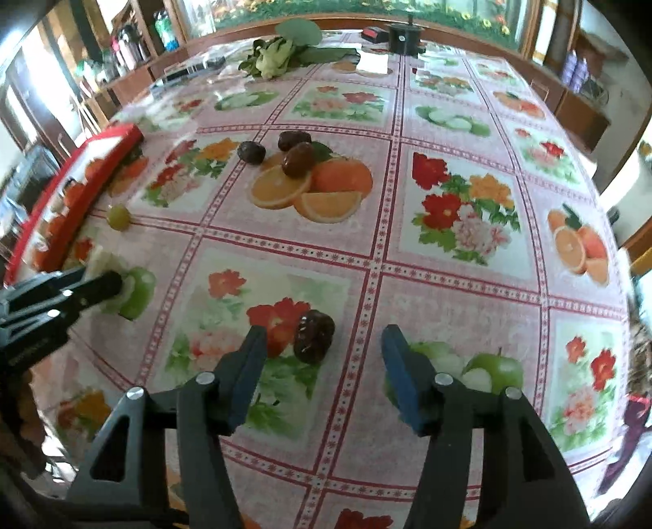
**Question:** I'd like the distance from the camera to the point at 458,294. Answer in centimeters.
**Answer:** About 12.7 cm from the camera.

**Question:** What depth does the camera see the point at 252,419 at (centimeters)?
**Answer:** Around 10.6 cm.

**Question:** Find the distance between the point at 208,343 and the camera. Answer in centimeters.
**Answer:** Close to 12.6 cm.

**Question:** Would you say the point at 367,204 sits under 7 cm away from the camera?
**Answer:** nope

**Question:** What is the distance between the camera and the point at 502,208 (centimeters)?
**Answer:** It's roughly 14.9 cm from the lens.

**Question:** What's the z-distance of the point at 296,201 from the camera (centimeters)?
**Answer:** About 16.3 cm from the camera.

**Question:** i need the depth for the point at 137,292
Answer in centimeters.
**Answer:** 14.2 cm.

